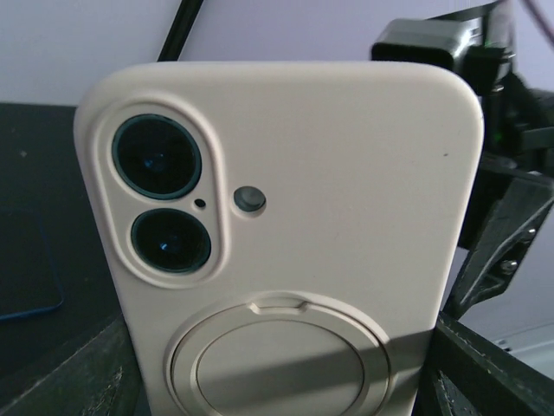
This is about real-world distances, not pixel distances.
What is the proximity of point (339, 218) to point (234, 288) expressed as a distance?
0.029m

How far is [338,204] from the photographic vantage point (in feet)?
0.228

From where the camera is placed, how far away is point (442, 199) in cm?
6.9

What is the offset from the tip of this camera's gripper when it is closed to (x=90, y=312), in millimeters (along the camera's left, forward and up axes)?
(209, 278, -80)

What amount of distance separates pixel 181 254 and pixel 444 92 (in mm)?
61

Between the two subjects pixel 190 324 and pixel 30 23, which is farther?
pixel 30 23

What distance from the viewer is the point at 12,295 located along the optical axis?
1.111ft

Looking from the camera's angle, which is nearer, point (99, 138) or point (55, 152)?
point (99, 138)

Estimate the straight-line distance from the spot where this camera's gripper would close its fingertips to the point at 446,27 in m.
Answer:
0.156

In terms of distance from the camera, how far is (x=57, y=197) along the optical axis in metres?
0.476

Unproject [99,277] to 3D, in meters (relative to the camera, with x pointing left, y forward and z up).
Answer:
(0.219, 0.414, -0.083)

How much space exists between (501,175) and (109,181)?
172 mm

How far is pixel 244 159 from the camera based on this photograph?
6.5 cm

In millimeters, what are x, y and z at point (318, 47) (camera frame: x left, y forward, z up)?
(-80, 666, 320)

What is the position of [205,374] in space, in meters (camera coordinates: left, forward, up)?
(0.019, 0.089, -0.043)

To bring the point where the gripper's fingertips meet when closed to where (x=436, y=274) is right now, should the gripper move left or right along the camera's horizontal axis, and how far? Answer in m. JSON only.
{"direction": "right", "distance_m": 0.035}

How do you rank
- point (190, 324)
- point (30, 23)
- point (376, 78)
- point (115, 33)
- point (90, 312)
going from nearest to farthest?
point (376, 78)
point (190, 324)
point (90, 312)
point (30, 23)
point (115, 33)

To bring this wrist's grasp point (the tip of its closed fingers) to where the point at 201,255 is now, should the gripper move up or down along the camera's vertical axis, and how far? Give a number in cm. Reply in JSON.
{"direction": "up", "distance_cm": 2.3}

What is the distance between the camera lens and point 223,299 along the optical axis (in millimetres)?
79

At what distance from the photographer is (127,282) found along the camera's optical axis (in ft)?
0.252

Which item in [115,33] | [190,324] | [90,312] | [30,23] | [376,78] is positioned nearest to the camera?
[376,78]

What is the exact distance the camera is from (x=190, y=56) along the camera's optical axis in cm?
77.4

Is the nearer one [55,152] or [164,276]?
[164,276]

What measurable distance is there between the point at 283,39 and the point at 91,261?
0.546 m

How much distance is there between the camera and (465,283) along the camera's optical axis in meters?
0.144

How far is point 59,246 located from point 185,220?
0.429 metres

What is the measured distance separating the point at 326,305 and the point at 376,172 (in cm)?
3.3
